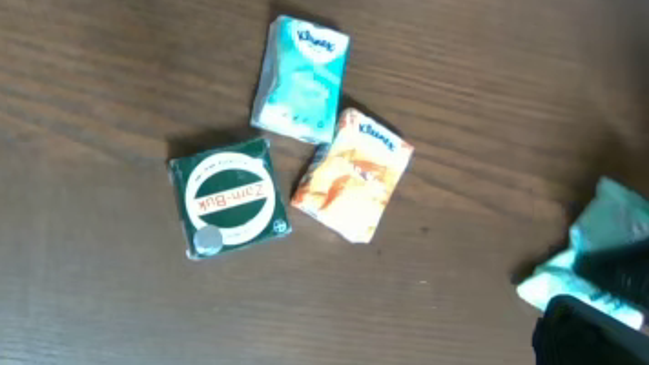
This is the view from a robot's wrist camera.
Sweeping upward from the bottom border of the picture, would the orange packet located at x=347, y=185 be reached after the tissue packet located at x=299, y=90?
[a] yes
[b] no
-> b
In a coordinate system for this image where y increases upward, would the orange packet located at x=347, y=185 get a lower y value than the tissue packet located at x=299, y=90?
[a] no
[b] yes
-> b
